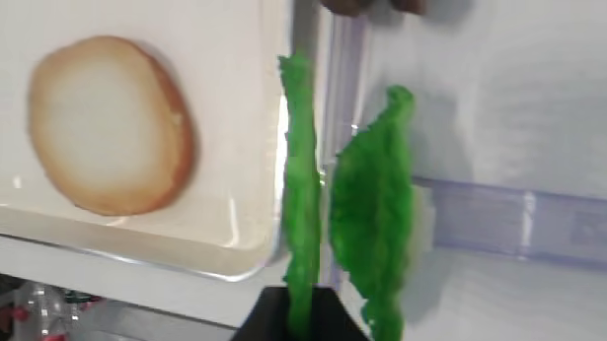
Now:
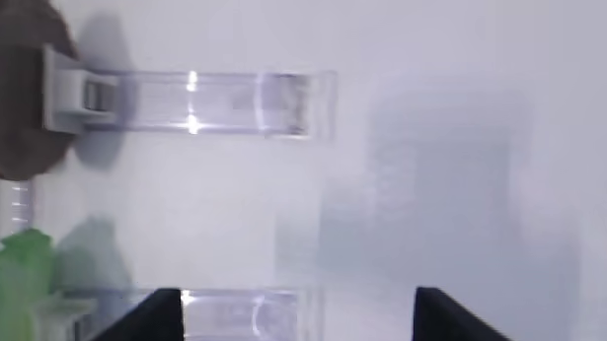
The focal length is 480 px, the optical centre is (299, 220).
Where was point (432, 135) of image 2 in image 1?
out of view
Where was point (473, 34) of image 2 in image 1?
out of view
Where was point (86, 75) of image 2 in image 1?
out of view
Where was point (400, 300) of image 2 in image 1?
out of view
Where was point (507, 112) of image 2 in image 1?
out of view
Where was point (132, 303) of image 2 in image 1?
[467, 199]
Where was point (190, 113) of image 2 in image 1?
out of view
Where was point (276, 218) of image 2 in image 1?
out of view
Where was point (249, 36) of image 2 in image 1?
out of view
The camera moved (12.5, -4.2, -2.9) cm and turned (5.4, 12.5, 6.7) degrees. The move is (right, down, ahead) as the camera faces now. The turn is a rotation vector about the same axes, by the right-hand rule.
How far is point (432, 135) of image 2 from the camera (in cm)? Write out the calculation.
In image 1: out of view, so can't triangulate
Depth by eye ≈ 26.6 cm
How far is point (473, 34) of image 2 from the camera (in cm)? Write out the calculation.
In image 1: out of view, so can't triangulate
Depth by eye ≈ 26.0 cm
